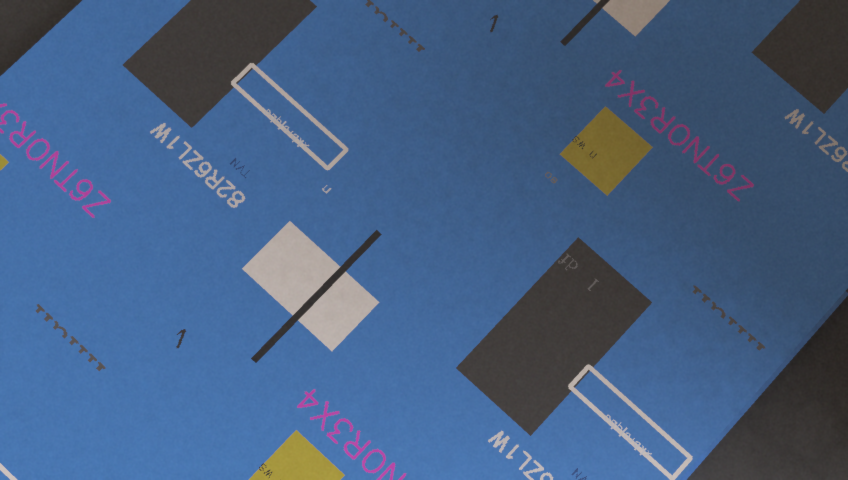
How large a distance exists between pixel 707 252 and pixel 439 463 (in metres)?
0.069

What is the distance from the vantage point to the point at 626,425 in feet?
1.155

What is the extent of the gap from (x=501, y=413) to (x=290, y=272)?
50mm

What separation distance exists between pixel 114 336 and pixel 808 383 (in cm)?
14.1

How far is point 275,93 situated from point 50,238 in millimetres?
54

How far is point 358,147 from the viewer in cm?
36.5

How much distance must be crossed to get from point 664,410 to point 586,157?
54 millimetres

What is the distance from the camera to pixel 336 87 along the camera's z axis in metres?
0.368

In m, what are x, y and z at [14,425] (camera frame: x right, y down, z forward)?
(-0.078, 0.036, 0.345)

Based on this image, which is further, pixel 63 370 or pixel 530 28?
pixel 530 28

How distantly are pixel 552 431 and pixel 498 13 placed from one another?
8.8 cm

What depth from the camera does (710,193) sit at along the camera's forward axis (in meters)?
0.366

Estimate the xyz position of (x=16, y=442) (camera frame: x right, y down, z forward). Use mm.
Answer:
(-78, 39, 344)

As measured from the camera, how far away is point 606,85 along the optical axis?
14.62 inches

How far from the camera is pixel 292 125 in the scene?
36.5cm

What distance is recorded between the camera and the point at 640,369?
35.5 cm

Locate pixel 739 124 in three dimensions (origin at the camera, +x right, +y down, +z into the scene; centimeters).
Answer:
(6.5, -2.4, 37.1)

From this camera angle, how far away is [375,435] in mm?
349

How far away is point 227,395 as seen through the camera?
349 mm
